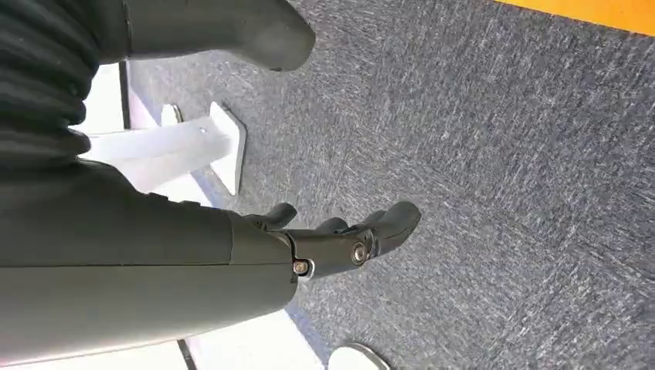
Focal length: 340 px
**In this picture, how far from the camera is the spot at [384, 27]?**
Approximately 757 millimetres

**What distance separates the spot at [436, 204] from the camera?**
Approximately 726 millimetres

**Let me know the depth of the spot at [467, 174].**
Approximately 660 millimetres

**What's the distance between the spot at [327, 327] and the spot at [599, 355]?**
Approximately 775 millimetres

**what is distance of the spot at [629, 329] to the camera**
Approximately 502 millimetres

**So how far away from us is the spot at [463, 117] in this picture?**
Approximately 647 millimetres

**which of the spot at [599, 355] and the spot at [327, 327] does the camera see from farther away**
The spot at [327, 327]

